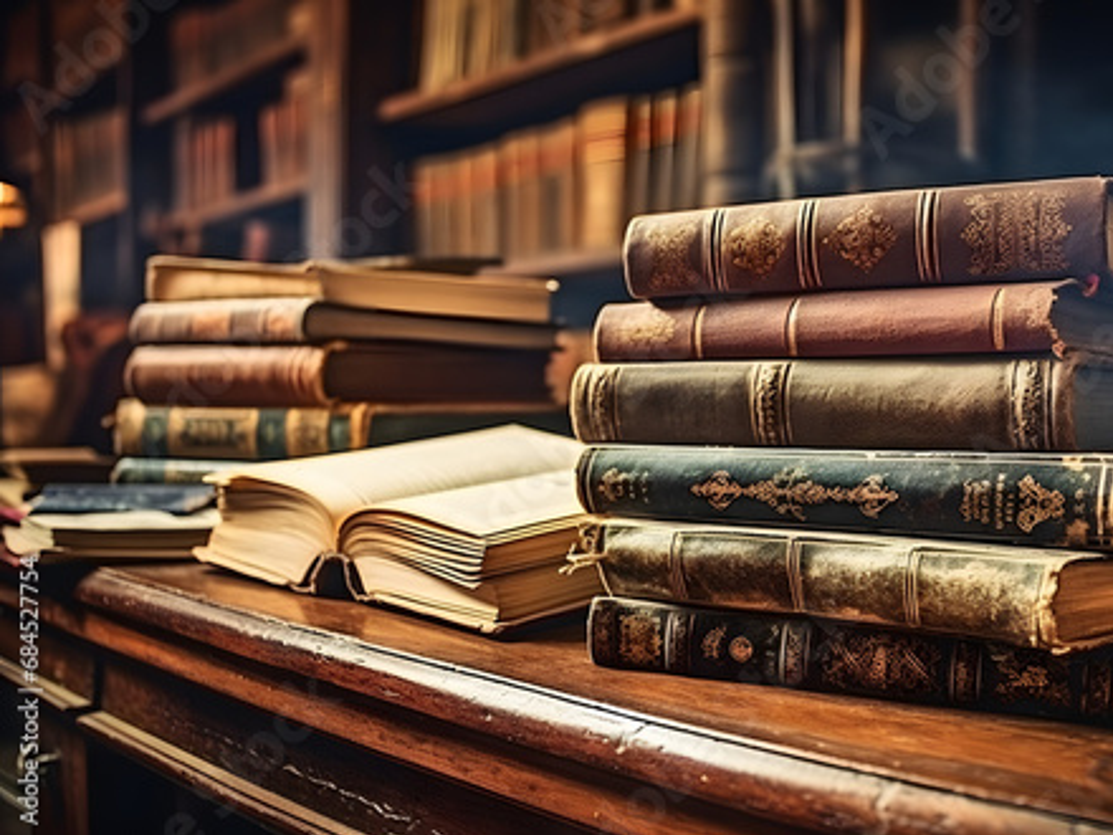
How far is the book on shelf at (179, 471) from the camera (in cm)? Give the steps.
Edges: (115, 463), (250, 463)
True size ≈ 14.4 cm
Apparent size = 250 - 115 = 135 px
Focal length ≈ 1160 px
Distance = focal length * true size / apparent size = 1160 * 14.4 / 135 = 123.7 cm
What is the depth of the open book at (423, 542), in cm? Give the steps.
Edges: (196, 557), (578, 498)
True size ≈ 29.1 cm
Apparent size = sqrt((578 - 196)^2 + (557 - 498)^2) = 387 px
Distance = focal length * true size / apparent size = 1160 * 29.1 / 387 = 87.2 cm
